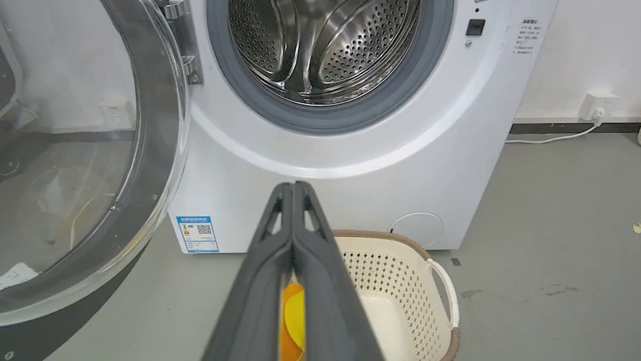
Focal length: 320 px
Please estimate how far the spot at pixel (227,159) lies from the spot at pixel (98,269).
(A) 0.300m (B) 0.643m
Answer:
A
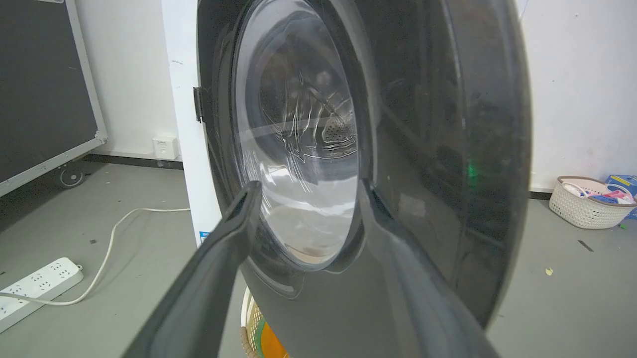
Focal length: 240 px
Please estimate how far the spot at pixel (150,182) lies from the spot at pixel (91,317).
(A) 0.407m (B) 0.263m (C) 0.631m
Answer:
C
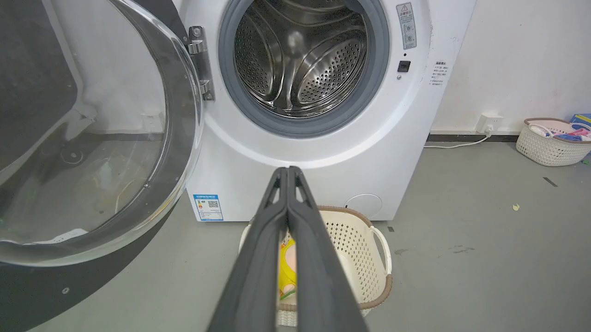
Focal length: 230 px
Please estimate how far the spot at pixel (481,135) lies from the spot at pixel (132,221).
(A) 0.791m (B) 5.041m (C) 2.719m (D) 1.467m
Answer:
D
